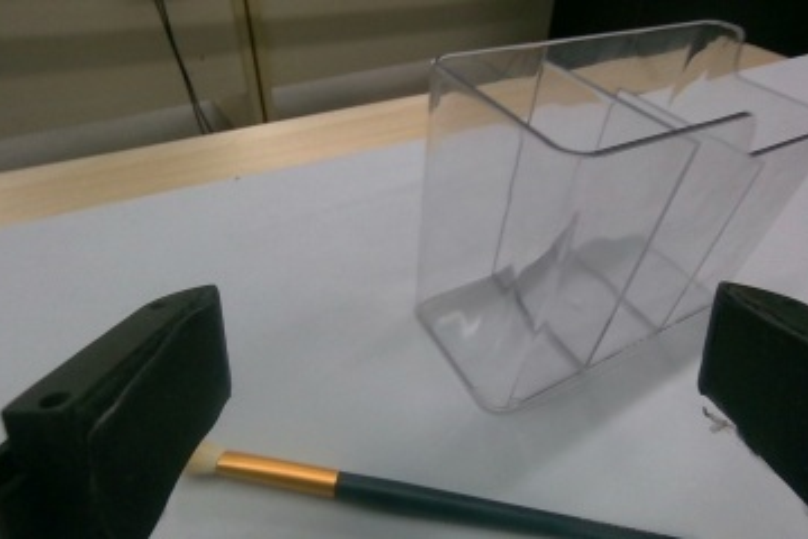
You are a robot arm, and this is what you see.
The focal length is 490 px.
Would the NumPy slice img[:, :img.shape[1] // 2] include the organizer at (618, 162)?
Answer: no
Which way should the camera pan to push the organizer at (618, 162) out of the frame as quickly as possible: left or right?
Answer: left
